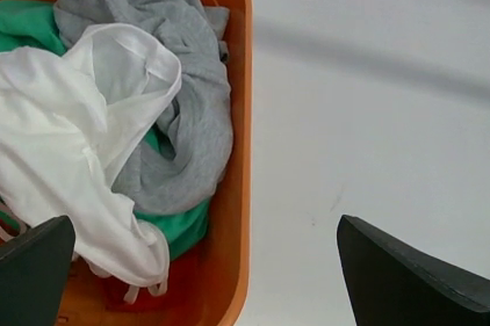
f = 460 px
If the end effector travels 2.3in straight along where it's pointed, does it stop short of the orange basket near (239, 198)? -> yes
Left/right offset of the orange basket near (239, 198) with respect to the end effector? -> My estimate is 0.9in to the right.
